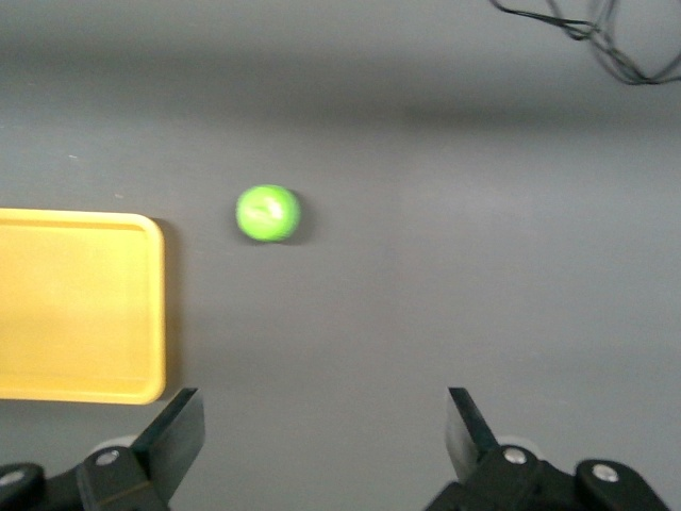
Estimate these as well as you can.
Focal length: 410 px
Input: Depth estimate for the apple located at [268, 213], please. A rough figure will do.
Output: 50 centimetres.
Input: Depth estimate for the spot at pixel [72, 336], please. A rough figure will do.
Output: 58 centimetres.
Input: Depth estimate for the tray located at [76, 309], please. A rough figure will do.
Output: 58 centimetres.
